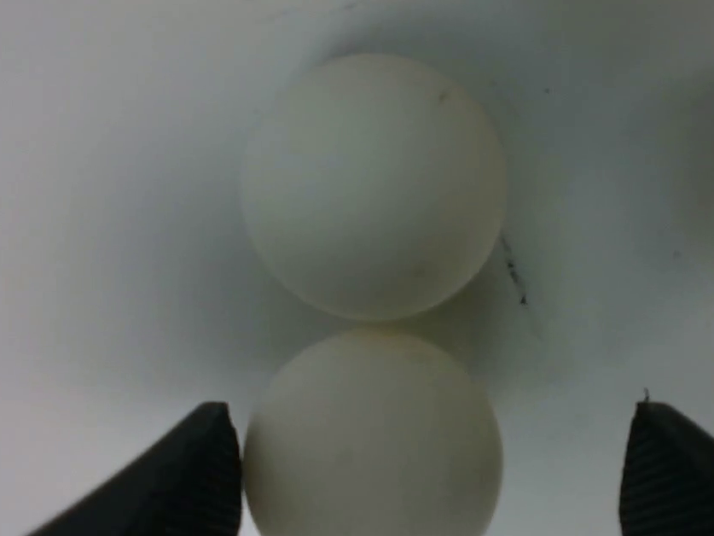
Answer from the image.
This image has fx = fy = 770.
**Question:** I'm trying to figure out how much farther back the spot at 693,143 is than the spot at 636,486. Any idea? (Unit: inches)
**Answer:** 0.9

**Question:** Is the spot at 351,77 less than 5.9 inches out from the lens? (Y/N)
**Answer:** Y

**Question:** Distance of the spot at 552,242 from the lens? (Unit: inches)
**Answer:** 5.3

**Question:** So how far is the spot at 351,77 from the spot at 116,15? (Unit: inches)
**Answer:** 1.9

